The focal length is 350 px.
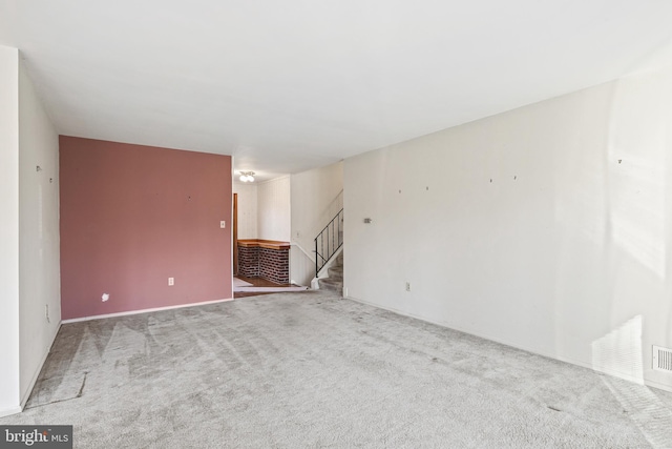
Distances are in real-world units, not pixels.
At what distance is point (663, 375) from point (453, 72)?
2708mm

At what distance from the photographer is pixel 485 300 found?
3770 millimetres

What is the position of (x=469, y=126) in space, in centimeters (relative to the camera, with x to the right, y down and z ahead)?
(150, -109, 394)

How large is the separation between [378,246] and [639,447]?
3.58 metres

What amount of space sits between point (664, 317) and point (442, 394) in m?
1.73

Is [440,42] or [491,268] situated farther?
[491,268]

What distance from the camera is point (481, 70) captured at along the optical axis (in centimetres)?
264

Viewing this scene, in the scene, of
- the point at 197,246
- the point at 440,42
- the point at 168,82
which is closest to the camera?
the point at 440,42

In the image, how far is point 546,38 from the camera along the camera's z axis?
2.18 m

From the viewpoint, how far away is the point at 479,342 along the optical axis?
3.63 meters

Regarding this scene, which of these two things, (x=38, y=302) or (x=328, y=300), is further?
(x=328, y=300)

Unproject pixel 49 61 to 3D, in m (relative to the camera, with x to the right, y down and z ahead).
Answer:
(-2.02, -1.15, 2.49)

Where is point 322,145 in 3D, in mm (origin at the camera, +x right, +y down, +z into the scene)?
(-187, -1122, 5023)

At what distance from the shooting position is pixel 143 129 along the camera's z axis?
4.22 meters

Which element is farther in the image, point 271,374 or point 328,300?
point 328,300

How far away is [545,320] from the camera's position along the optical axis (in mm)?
3244

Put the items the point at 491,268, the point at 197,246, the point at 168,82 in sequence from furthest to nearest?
the point at 197,246
the point at 491,268
the point at 168,82

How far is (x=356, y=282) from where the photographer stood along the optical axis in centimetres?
566

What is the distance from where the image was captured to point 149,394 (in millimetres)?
2527

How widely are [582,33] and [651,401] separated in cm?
246

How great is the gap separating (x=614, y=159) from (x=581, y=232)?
639 millimetres

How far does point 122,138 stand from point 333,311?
12.0ft

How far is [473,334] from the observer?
387 cm
